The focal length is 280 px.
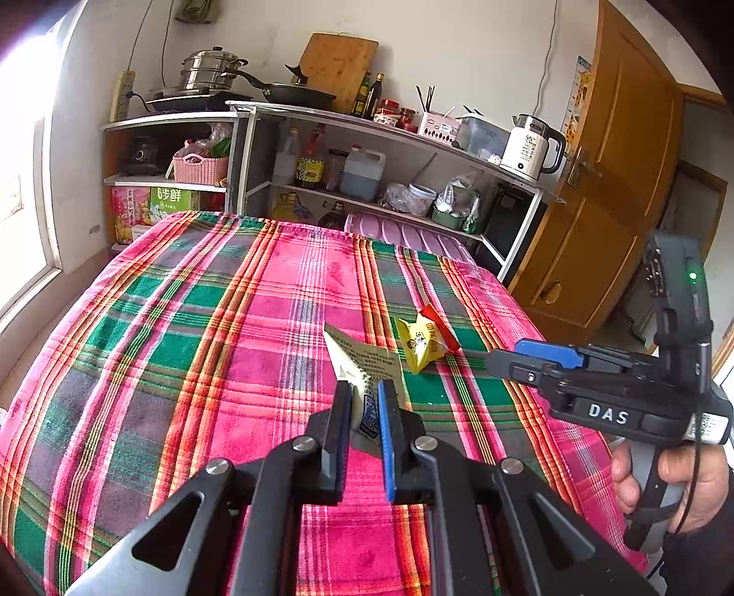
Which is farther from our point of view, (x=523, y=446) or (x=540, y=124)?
(x=540, y=124)

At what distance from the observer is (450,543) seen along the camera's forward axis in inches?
1.64

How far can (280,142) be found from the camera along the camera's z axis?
96.5 centimetres

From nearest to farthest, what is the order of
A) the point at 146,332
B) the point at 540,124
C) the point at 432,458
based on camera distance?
the point at 432,458
the point at 146,332
the point at 540,124

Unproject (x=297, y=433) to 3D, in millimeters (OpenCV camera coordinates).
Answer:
(-42, 76, 167)

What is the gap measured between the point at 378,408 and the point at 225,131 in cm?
101.3

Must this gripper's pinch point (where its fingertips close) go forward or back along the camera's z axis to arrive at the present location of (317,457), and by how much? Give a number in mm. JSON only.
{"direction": "back", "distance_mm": 54}

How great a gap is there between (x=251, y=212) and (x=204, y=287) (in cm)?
89.7

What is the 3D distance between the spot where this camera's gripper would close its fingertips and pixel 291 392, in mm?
83

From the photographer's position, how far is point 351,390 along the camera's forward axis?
116 millimetres

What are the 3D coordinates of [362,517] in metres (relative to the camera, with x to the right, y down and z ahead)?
(0.000, 0.116, 0.132)

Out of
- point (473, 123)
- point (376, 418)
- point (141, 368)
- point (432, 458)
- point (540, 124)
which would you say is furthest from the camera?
point (473, 123)

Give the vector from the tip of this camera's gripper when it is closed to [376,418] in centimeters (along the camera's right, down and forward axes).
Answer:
(0.6, 0.8, -1.8)

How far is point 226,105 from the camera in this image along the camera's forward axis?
65.5 cm

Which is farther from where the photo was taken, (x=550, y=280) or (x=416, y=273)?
(x=550, y=280)

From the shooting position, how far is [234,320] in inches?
9.11

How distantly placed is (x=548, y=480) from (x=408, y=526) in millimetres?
134

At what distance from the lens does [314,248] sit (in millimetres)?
382

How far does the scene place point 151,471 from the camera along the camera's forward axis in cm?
11.1

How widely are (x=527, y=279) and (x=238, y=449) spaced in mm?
1232

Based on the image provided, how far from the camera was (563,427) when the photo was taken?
22.2cm

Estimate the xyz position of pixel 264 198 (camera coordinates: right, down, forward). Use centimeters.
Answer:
(-42.7, -51.1, 110.4)

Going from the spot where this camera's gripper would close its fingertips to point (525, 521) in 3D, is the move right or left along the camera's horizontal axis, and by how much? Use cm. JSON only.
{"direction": "right", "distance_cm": 3.8}

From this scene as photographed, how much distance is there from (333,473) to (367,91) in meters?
1.298

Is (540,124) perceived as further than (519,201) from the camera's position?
No

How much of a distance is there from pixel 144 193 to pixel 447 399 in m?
1.270

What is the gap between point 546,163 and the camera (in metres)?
0.741
